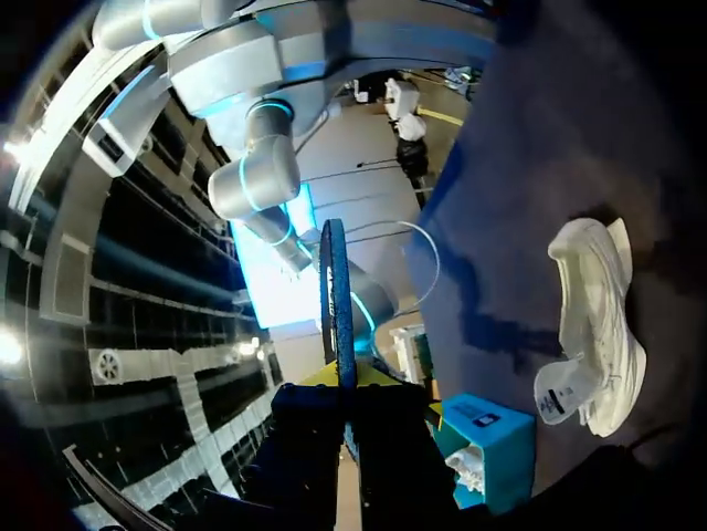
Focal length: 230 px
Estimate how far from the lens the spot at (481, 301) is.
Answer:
About 51cm.
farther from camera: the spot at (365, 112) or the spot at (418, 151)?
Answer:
The spot at (365, 112).
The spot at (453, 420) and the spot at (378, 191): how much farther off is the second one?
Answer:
About 194cm.
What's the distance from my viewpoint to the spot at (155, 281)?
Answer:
About 322cm.
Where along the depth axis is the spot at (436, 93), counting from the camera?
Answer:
About 148cm.
